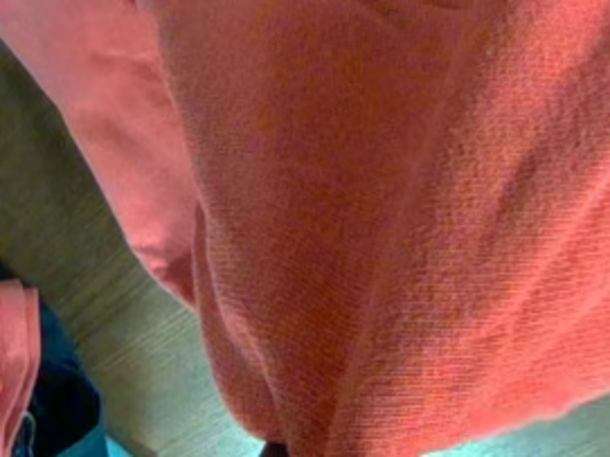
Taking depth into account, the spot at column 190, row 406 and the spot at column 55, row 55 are 18 cm apart.
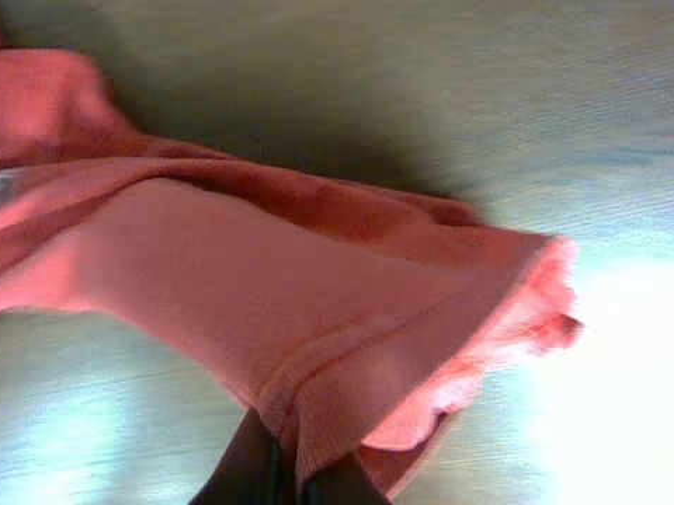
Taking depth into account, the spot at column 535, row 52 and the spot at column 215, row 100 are 19 cm apart.
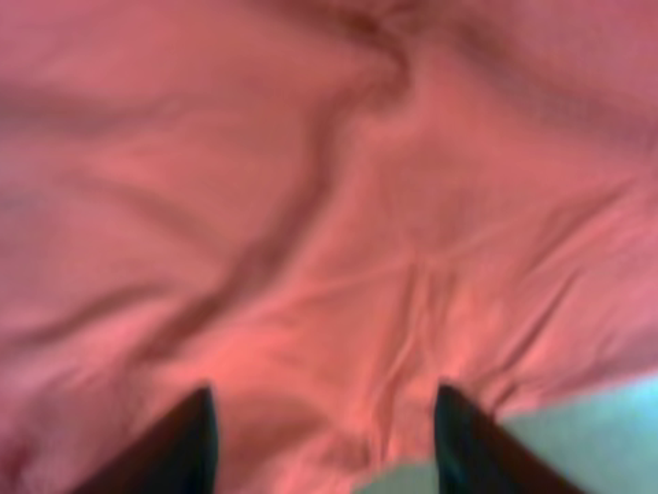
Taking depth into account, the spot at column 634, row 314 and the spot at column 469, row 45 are 17 cm apart.
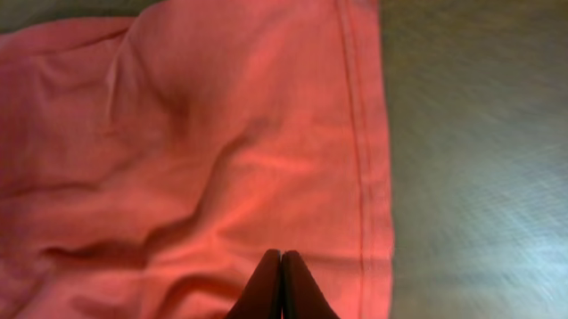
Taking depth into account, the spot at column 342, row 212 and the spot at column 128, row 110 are 16 cm apart.
